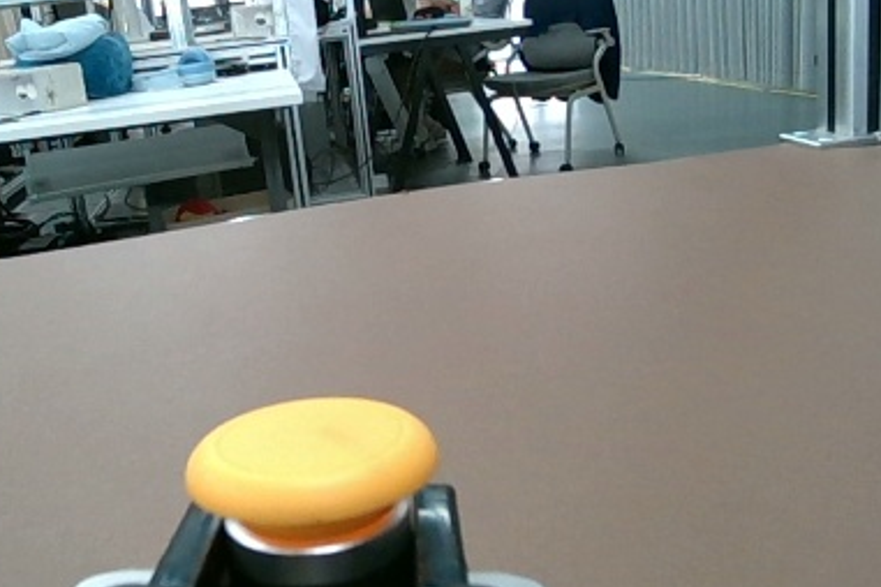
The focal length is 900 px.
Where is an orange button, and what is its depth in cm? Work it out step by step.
Location: (308, 470)
Edge pixels: (187, 490), (436, 453)
Apparent size = √((436 - 187)² + (490 - 453)²) = 252 px
True size ≈ 3.4 cm
Depth = focal length × true size / apparent size = 900 × 3.4 / 252 = 12.1 cm
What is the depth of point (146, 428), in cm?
32.6
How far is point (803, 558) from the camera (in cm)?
21.9
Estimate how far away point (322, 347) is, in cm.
38.0
